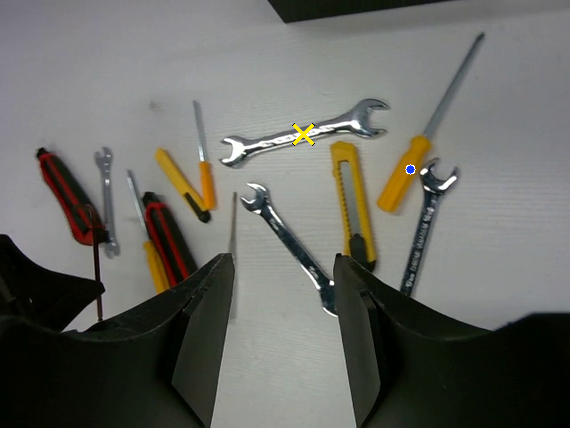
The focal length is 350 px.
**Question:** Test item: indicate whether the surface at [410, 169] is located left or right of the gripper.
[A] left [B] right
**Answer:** [B]

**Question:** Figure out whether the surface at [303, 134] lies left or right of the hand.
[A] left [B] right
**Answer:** [B]

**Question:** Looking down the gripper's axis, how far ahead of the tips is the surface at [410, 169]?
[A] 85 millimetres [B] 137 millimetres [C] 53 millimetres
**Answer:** [B]

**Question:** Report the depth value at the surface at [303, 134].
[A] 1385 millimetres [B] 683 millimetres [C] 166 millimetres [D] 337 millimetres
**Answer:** [D]

